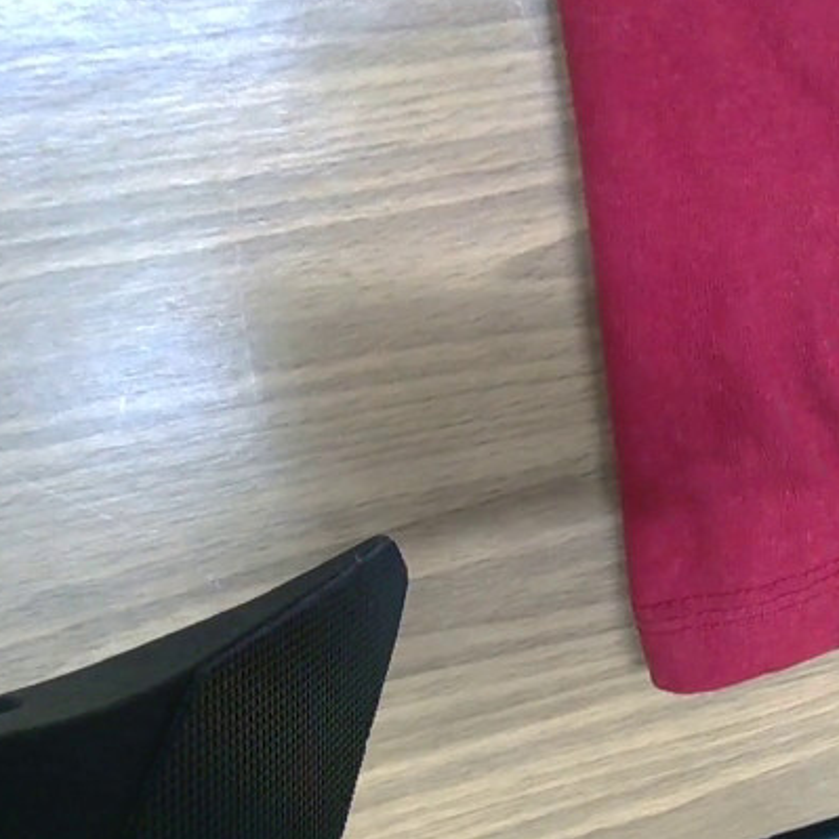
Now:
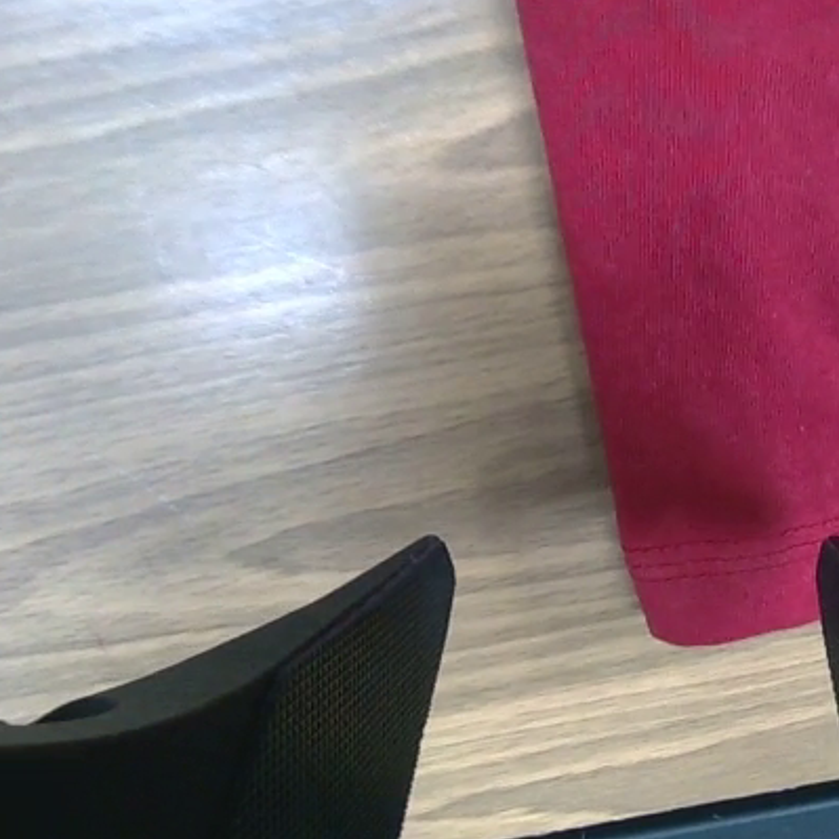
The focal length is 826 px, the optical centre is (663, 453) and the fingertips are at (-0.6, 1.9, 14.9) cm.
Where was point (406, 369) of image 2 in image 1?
[453, 448]
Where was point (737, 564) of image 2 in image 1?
[735, 614]
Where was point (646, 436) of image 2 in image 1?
[661, 500]
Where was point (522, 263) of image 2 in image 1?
[561, 356]
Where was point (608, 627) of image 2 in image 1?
[611, 685]
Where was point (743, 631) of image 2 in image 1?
[739, 677]
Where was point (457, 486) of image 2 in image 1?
[487, 555]
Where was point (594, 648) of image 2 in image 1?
[596, 707]
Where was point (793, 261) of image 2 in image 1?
[783, 353]
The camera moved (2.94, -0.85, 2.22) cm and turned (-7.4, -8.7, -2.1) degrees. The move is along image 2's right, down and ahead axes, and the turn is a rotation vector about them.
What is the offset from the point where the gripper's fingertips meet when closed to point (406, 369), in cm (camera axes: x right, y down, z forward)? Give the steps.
In image 1: (453, 448)
Lens distortion: small
Without the rotation = (453, 448) rotated by (7.4, 8.7, 2.1) degrees = (584, 337)
Parallax in x = 584 − 406 = 178 px
Pixels from centre = 584 − 663 = -79 px
Depth = (focal length × move right − pixels from centre × move ahead) ÷ parallax = (826 × 2.94 − (-79) × 2.22) ÷ 178 = (2428.44 − (-175.38)) ÷ 178 = 2603.82 ÷ 178 = 14.6 cm
Right of the camera = (x − centre x) × depth ÷ focal length = (406 − 663) × 14.6 ÷ 826 = -4.5 cm
Down from the camera = (y − centre y) × depth ÷ focal length = (369 − 453) × 14.6 ÷ 826 = -1.5 cm
From the fingertips = (right, down, depth) − fingertips = (-4.5, -1.5, 14.6) − (-0.6, 1.9, 14.9) = (-3.9, -3.4, -0.3) cm
Between the fingers? no
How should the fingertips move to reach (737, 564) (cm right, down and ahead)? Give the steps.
In image 1: (735, 614)
Lens distortion: small
Without the rotation = (735, 614) rotated by (7.4, 8.7, 2.1) degrees = (858, 513)
Parallax in x = 858 − 737 = 121 px
Pixels from centre = 858 − 663 = 195 px
Depth = (focal length × move right − pixels from centre × move ahead) ÷ parallax = (826 × 2.94 − 195 × 2.22) ÷ 121 = (2428.44 − 432.9) ÷ 121 = 1995.54 ÷ 121 = 16.5 cm
Right of the camera = (x − centre x) × depth ÷ focal length = (737 − 663) × 16.5 ÷ 826 = 1.5 cm
Down from the camera = (y − centre y) × depth ÷ focal length = (564 − 453) × 16.5 ÷ 826 = 2.2 cm
From the fingertips = (right, down, depth) − fingertips = (1.5, 2.2, 16.5) − (-0.6, 1.9, 14.9) = (2.1, 0.3, 1.6) cm
Between the fingers? maybe
